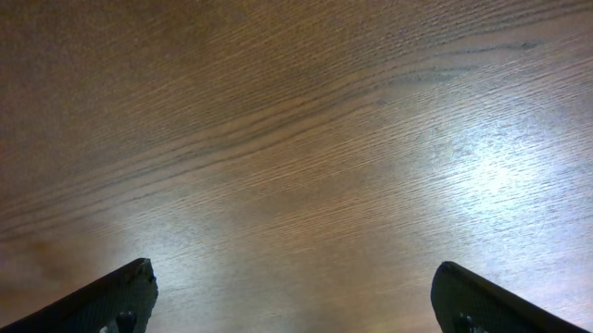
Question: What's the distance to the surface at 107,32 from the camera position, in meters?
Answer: 0.200 meters.

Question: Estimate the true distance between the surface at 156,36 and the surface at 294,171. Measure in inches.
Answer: 5.3 inches.

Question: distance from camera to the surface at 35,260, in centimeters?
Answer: 30.3 centimeters.

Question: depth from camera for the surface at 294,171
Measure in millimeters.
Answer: 237 millimeters.

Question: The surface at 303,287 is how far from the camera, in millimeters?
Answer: 295 millimeters.

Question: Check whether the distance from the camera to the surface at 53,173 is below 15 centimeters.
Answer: No.

